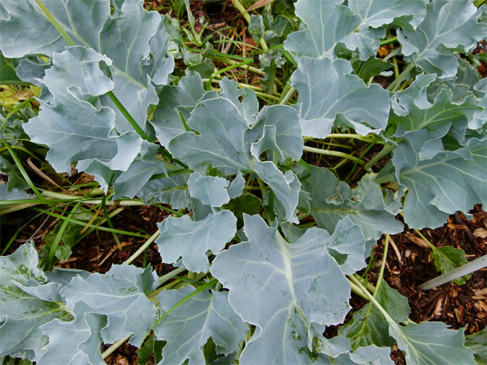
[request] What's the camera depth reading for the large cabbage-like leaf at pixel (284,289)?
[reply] 0.79 m from the camera.
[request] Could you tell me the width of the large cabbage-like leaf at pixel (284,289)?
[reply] My estimate is 0.20 m.
